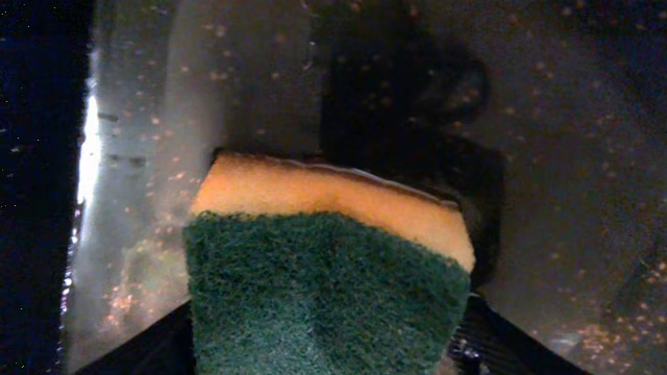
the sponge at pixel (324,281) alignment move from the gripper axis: left by 0.1 centimetres, up by 2.4 centimetres
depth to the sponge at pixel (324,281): 7.0 centimetres
